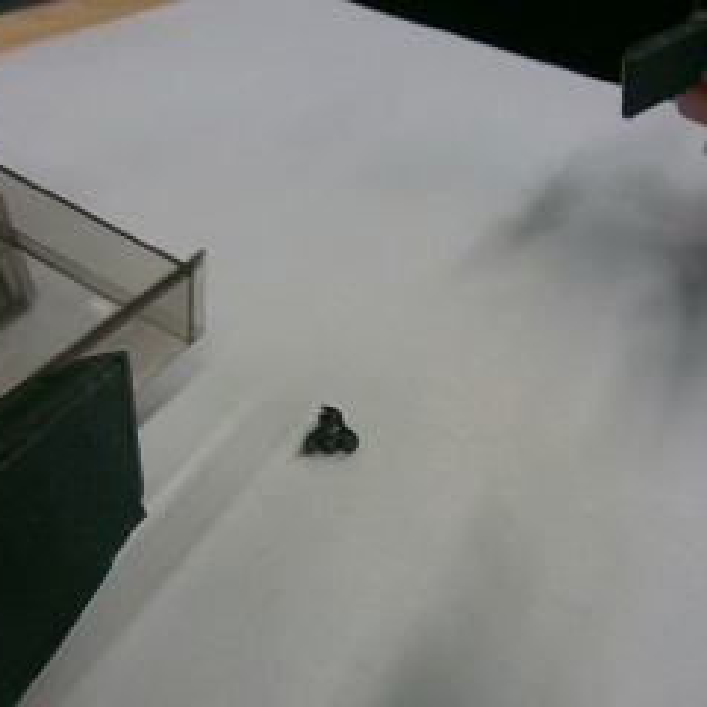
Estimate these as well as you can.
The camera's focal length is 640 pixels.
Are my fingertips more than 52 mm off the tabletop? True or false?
True.

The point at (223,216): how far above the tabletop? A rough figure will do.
0 mm.

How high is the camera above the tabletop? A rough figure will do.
162 mm.

